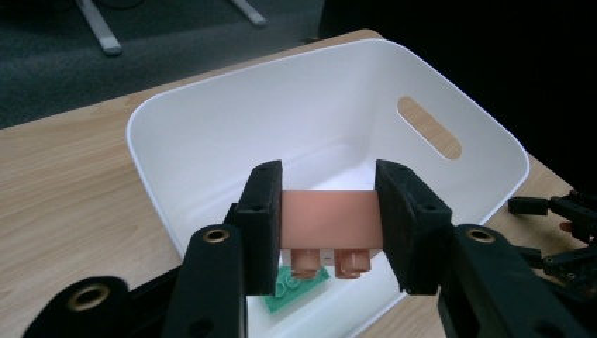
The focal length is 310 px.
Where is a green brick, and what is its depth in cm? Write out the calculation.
Location: (293, 288)
Endpoints: (281, 266), (302, 296)
Size in pixels = sqrt((302 - 281)**2 + (296 - 266)**2) = 37 px
Physical size ~ 3.2 cm
Depth = focal length * physical size / size in pixels = 310 * 3.2 / 37 = 26.8 cm
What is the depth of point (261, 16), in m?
1.698
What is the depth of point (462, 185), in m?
0.293
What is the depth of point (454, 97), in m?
0.273
